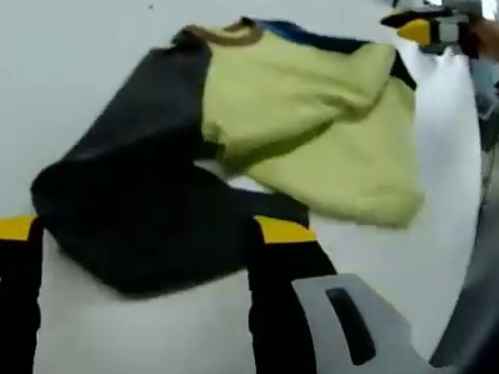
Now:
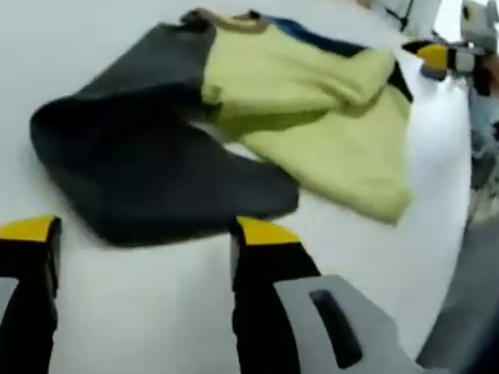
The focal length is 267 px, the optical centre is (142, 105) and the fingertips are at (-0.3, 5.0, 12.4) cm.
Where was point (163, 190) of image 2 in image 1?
[171, 240]
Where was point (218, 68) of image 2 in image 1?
[216, 95]
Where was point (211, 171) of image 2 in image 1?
[219, 214]
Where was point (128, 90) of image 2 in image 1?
[127, 138]
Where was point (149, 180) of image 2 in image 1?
[159, 235]
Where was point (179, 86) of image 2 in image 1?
[178, 127]
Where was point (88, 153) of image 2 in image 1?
[93, 214]
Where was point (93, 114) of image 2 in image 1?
[95, 172]
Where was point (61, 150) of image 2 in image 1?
[66, 215]
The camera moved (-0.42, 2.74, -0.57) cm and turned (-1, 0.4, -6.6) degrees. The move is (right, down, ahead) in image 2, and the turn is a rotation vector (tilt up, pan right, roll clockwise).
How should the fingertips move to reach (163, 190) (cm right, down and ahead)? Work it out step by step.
Same point in image 1: (171, 240)
Lens distortion: too large to triangulate
Estimated depth: about 13.6 cm
Right of the camera: about 1.1 cm
Down from the camera: about 4.5 cm
Offset = (right, down, depth) - fingertips = (1.1, 4.5, 13.6) - (-0.3, 5.0, 12.4) = (1.4, -0.5, 1.2) cm
If I closed now, would that point be between the fingertips? maybe
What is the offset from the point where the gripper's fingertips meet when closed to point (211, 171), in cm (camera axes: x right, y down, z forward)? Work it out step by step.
Same point in image 1: (219, 214)
Lens distortion: too large to triangulate
Estimated depth: about 15.3 cm
Right of the camera: about 4.1 cm
Down from the camera: about 4.0 cm
Offset = (right, down, depth) - fingertips = (4.1, 4.0, 15.3) - (-0.3, 5.0, 12.4) = (4.4, -1.0, 2.9) cm
If I closed now, would that point be between the fingertips? no
